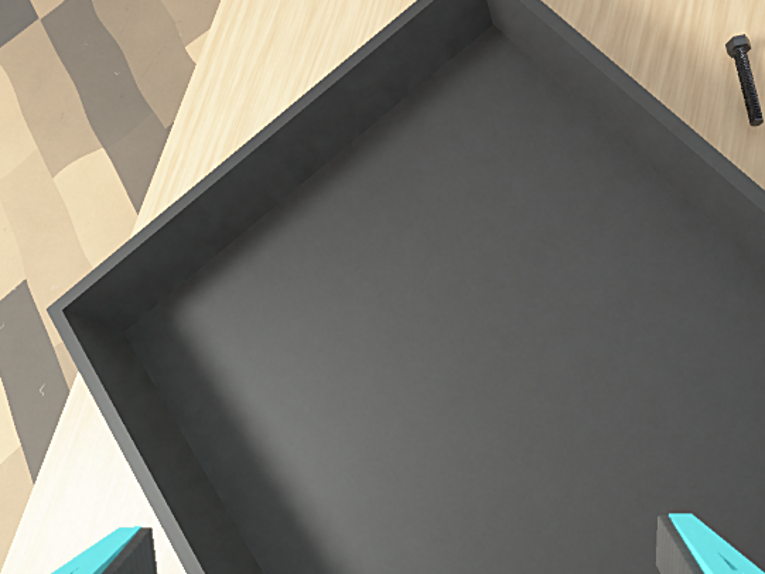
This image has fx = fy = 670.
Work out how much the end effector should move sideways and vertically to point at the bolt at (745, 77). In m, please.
Translate 0.121 meters right and 0.103 meters up.
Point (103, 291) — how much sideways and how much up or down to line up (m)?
0.130 meters left and 0.021 meters up to line up with point (103, 291).
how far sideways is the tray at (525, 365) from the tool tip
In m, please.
0.035 meters right.
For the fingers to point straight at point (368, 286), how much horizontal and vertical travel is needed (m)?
Move 0.026 meters left and 0.022 meters up.
